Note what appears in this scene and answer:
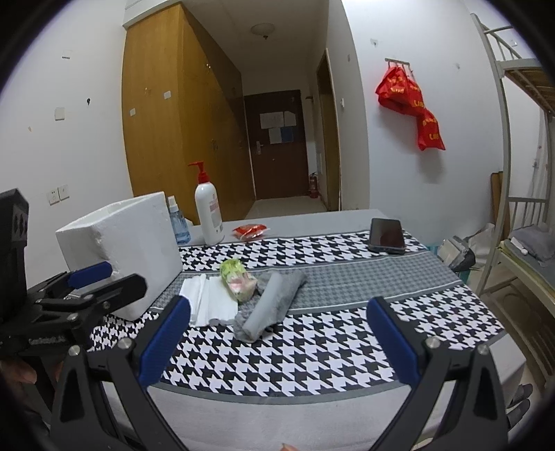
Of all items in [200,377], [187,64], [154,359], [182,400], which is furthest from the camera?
[187,64]

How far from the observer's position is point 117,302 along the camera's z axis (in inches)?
4.12

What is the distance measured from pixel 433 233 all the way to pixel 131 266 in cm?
184.3

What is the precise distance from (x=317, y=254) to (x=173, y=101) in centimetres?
155.1

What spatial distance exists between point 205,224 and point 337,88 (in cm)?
189.0

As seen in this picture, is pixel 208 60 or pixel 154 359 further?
pixel 208 60

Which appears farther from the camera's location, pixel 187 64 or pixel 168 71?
pixel 187 64

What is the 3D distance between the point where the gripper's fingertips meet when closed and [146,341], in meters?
0.083

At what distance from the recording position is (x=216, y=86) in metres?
1.951

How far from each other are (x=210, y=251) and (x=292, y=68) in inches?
160.48

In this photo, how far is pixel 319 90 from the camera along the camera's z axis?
2341 millimetres

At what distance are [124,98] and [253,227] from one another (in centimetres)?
181.2

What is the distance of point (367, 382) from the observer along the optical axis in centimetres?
15.5

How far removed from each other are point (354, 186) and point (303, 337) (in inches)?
64.08

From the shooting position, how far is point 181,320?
94mm

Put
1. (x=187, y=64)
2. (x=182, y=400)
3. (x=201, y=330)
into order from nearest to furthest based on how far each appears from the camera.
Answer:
(x=182, y=400) < (x=201, y=330) < (x=187, y=64)

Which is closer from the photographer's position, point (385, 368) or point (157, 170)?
point (385, 368)

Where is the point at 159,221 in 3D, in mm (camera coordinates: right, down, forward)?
(-207, -25, 329)

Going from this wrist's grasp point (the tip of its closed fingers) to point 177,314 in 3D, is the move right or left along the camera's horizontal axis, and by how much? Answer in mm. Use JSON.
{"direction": "left", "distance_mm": 50}

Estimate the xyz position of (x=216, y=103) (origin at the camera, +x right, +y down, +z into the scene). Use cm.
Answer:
(-69.3, -149.8, 198.8)

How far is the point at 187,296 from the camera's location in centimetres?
30.2

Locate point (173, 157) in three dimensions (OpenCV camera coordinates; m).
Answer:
(-0.780, -0.586, 1.376)

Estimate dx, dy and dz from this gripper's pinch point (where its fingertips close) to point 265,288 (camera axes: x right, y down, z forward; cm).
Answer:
(-1.7, 3.3, 15.1)

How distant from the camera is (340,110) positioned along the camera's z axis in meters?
1.662

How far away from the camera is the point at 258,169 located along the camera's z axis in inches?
151.78

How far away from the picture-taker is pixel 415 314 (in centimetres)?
21.9

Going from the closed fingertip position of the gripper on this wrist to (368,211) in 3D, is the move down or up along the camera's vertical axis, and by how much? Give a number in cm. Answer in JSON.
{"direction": "up", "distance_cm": 11.2}
